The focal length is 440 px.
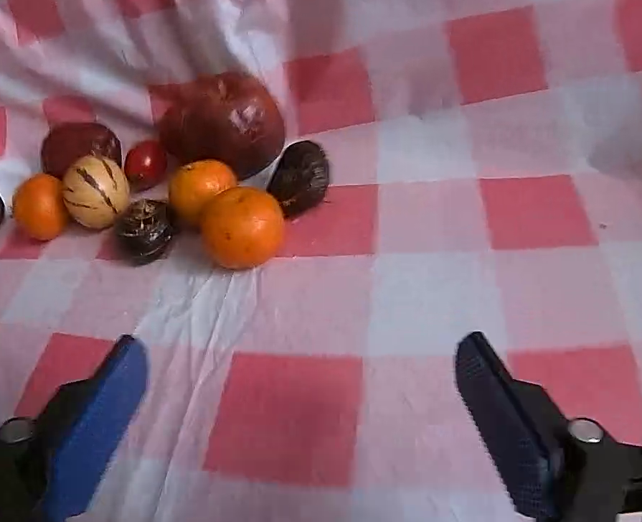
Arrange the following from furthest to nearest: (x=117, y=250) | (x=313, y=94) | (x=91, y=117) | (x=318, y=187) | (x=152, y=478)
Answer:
1. (x=91, y=117)
2. (x=313, y=94)
3. (x=117, y=250)
4. (x=318, y=187)
5. (x=152, y=478)

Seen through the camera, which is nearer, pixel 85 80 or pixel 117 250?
pixel 117 250

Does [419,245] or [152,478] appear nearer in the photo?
[152,478]

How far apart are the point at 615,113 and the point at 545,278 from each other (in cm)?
12.1

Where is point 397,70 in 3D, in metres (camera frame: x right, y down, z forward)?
(0.050, -0.119, 0.258)

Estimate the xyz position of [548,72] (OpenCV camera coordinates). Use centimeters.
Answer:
(13.9, -11.0, 22.4)

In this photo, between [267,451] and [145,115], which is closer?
[267,451]

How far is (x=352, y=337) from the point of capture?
0.597 feet

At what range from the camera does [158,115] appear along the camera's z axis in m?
0.306

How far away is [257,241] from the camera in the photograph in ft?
0.663

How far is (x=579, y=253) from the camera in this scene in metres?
0.186

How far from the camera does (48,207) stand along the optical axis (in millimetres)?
253

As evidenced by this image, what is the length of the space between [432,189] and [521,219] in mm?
53

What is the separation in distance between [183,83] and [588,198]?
276 mm

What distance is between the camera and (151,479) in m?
0.149

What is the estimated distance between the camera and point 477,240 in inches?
8.04

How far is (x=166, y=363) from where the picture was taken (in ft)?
0.616

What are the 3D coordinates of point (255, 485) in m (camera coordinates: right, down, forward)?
(-0.023, 0.082, 0.144)

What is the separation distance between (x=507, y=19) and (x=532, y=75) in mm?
37

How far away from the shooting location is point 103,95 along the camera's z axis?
0.976 feet

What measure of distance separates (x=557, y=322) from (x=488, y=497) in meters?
0.078

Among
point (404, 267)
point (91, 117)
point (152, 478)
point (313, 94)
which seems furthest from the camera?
point (91, 117)

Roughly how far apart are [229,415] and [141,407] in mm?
42
